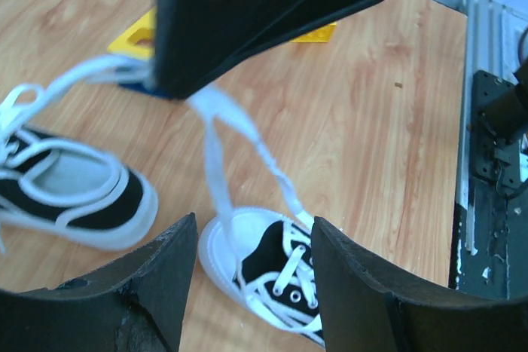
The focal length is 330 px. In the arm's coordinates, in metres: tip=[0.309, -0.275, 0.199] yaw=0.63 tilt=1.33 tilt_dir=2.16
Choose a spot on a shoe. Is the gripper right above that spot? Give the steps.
Shoe: at (254, 245)
Spot straight below the gripper: (229, 275)
Offset right in the image ≈ 0.023 m
Offset up in the image ≈ 0.028 m
Image right, in the arm's axes = (cos(yaw), sin(yaw)) = (cos(0.63), sin(0.63)) = (0.808, 0.589)
Image up, in the arm's axes = (-sin(yaw), cos(yaw)) = (-0.589, 0.808)
Move = offset right × image right + offset up × image up = 0.023 × (0.808, 0.589) + 0.028 × (-0.589, 0.808) = (0.002, 0.036) m
Goal = tip + move = (0.309, -0.275) + (0.002, 0.036) = (0.311, -0.239) m
Distance to move = √(0.002² + 0.036²) = 0.036 m
Lined up (within 0.02 m)? 0.036 ≥ 0.02, so no
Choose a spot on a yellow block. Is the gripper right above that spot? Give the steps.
Yellow block: at (132, 44)
Spot straight below the gripper: (229, 275)
Offset right in the image ≈ -0.126 m
Offset up in the image ≈ 0.268 m
Image right, in the arm's axes = (cos(yaw), sin(yaw)) = (cos(0.63), sin(0.63)) = (0.808, 0.589)
Image up, in the arm's axes = (-sin(yaw), cos(yaw)) = (-0.589, 0.808)
Move = offset right × image right + offset up × image up = -0.126 × (0.808, 0.589) + 0.268 × (-0.589, 0.808) = (-0.260, 0.142) m
Goal = tip + move = (0.309, -0.275) + (-0.260, 0.142) = (0.049, -0.133) m
Distance to move = √((-0.260)² + 0.142²) = 0.296 m
Lined up (within 0.02 m)? 0.296 ≥ 0.02, so no
